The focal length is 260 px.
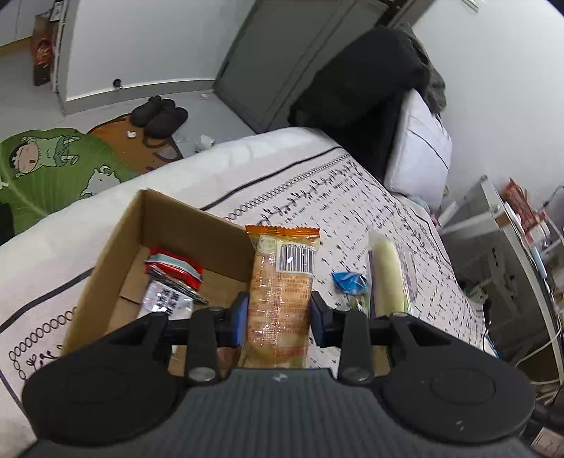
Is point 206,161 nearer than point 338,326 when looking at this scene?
No

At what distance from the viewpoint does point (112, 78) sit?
85.9cm

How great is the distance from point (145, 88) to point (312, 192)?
1134mm

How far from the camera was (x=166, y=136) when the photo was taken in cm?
100.8

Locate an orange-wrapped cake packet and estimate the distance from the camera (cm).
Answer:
(280, 282), 13.7 cm

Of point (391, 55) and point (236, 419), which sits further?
point (391, 55)

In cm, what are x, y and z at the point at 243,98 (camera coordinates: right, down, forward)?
(-20.4, -76.9, 132.5)

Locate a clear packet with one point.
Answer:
[166, 299]

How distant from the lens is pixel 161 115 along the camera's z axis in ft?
3.227

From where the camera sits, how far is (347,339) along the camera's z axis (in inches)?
3.13

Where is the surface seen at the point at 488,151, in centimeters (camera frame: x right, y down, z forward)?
(79.4, -31.8, 72.4)

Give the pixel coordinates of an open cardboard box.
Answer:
[116, 242]

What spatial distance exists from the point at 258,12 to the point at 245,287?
144.9cm

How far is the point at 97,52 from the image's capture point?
0.686 metres

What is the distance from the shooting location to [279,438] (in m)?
0.040

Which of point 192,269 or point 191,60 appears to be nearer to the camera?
point 192,269

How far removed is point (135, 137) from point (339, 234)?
0.944 metres

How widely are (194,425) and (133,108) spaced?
4.404 feet

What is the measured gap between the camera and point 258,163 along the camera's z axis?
1.471 ft

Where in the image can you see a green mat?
(52, 166)

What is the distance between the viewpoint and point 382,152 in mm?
590

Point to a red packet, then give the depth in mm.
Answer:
(174, 267), 268 mm
